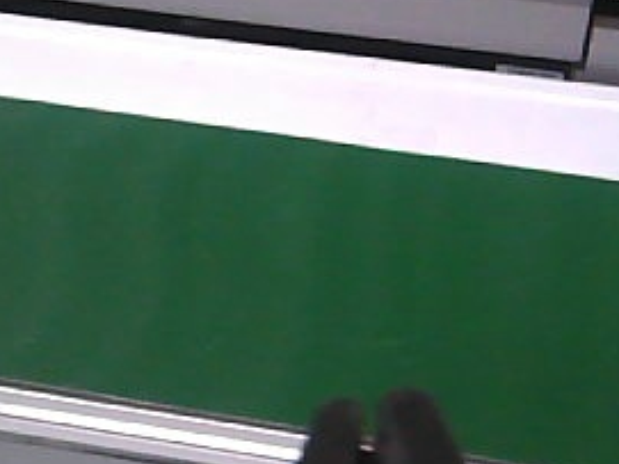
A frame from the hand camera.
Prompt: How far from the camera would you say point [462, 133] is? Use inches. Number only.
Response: 22.9

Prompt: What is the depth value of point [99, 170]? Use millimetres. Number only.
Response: 441

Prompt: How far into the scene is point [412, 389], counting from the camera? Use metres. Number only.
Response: 0.354

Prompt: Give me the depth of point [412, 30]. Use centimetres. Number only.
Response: 62.4

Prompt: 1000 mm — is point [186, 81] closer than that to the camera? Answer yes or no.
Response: yes

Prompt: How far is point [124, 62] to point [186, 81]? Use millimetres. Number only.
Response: 40

